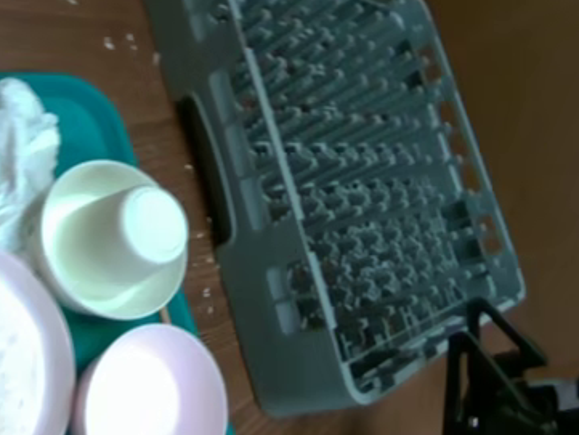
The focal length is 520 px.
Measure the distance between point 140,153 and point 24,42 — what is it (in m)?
0.13

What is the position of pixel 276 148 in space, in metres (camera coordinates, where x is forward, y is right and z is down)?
(0.458, -0.012, -0.060)

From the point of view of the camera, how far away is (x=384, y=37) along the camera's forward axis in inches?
30.93

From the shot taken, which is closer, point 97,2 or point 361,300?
point 97,2

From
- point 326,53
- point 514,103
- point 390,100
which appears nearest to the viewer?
point 326,53

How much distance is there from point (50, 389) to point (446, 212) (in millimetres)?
610

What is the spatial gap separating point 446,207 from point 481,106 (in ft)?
1.00

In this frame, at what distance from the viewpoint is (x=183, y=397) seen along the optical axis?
393mm

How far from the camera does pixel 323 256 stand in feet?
1.90

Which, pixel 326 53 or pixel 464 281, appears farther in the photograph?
pixel 464 281

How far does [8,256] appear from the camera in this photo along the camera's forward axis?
32.6 cm

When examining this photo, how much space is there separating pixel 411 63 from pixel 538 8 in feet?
1.01

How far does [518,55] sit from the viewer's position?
0.95m

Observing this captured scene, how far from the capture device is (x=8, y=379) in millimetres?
317

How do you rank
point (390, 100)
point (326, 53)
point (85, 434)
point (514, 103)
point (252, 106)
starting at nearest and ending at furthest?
point (85, 434) → point (252, 106) → point (326, 53) → point (390, 100) → point (514, 103)

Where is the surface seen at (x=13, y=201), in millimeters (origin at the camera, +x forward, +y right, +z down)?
(335, -186, -11)

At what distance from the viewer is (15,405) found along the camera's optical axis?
1.031ft

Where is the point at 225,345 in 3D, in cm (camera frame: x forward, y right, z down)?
(47.5, -6.0, 11.9)

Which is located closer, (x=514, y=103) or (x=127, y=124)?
(x=127, y=124)

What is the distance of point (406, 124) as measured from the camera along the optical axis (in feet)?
2.47

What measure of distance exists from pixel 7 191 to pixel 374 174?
45.7 cm

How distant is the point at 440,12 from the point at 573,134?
32.2 centimetres

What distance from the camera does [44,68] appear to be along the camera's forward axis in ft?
1.37
